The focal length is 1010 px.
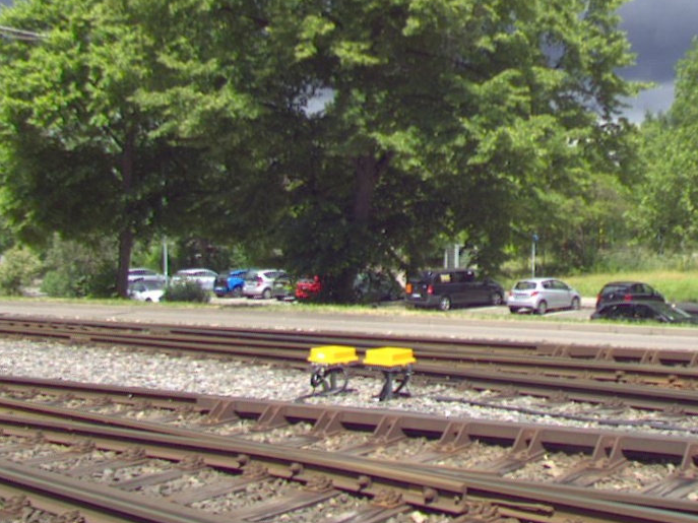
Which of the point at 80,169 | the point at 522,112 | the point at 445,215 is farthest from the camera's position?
the point at 80,169

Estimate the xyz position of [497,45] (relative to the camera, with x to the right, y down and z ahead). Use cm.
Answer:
(349, -491, 2347)

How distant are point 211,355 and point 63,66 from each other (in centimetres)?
1821

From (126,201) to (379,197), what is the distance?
9.32 meters

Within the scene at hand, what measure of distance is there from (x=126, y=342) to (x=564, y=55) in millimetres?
16485

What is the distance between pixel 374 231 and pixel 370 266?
1.96m

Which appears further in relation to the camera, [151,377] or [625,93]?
[625,93]

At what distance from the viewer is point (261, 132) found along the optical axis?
23.2 meters

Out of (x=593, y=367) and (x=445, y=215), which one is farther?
(x=445, y=215)

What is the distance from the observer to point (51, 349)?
52.0 ft

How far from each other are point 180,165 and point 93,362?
2141 cm

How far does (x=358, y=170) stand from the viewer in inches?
1109

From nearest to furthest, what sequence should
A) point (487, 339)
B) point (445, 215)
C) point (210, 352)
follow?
point (210, 352) < point (487, 339) < point (445, 215)

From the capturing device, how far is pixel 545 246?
26.4 metres

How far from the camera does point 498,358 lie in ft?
37.3

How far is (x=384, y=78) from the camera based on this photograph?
23.8 m

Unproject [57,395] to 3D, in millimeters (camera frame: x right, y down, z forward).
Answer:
(-2975, 1329, 10602)

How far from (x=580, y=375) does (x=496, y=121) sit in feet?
42.5

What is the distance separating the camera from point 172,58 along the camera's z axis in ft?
77.0

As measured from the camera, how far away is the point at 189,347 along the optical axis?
45.9 ft

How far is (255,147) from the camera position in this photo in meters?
25.2

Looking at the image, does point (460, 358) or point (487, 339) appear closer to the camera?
point (460, 358)

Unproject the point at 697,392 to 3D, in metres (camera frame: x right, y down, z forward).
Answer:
(2.89, 1.06, 8.25)
